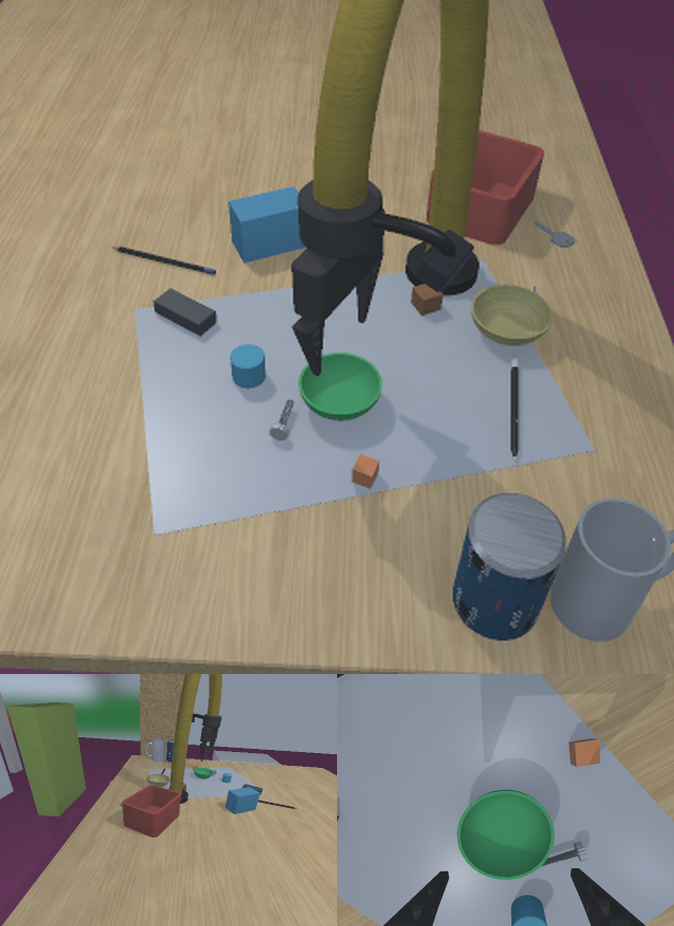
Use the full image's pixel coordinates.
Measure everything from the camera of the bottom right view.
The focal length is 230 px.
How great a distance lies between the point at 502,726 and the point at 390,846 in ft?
0.546

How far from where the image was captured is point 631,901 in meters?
0.261

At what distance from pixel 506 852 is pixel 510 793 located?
2.86 inches

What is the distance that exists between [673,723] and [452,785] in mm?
207

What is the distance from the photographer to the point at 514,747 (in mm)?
214

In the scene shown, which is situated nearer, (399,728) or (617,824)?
(399,728)

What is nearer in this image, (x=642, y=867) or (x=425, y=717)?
(x=425, y=717)

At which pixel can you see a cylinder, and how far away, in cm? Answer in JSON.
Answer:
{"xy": [528, 911], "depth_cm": 23.4}

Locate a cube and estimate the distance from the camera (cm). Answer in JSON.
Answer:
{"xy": [584, 752], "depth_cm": 19.5}

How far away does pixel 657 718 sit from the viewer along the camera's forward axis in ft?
0.677

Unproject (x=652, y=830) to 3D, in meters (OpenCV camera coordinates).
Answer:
(0.149, 0.031, 0.236)

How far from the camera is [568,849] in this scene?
242mm

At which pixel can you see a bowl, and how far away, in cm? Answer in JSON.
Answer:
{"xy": [506, 835], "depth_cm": 23.4}

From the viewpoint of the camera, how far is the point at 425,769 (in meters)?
0.220

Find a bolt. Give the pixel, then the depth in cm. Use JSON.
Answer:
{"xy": [568, 854], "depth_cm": 23.1}

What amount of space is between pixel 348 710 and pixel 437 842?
0.146 metres

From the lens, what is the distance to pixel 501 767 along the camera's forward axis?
21.9cm

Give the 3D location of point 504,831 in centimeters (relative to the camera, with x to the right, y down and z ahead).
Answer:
(-0.1, 3.1, 23.3)

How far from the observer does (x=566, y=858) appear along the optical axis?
0.760ft

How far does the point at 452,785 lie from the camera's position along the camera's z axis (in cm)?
22.4

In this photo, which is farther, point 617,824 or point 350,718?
point 617,824
